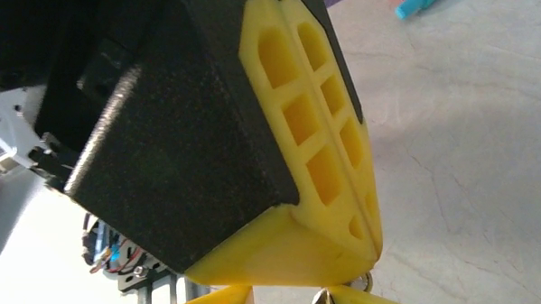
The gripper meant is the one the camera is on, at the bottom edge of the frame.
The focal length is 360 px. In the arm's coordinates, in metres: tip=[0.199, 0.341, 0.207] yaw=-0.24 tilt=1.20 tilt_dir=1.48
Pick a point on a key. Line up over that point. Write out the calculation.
Key: pixel (366, 283)
Spot straight below the gripper: (290, 302)
Gap right in the picture ≈ 0.020 m
Gap up in the picture ≈ 0.003 m
Picture right, in the arm's axes = (cos(yaw), sin(yaw)) = (cos(-0.24), sin(-0.24)) = (0.971, -0.238)
Picture up, in the arm's axes = (-sin(yaw), cos(yaw)) = (0.238, 0.971)
Move = gap right × picture right + gap up × picture up = 0.020 × (0.971, -0.238) + 0.003 × (0.238, 0.971) = (0.020, -0.002) m
New position = tip + move = (0.199, 0.341) + (0.020, -0.002) = (0.219, 0.339) m
Length of the move = √(0.020² + (-0.002)²) = 0.02010 m
Lined up before moving (within 0.02 m)? 0.02010 ≥ 0.02, so no
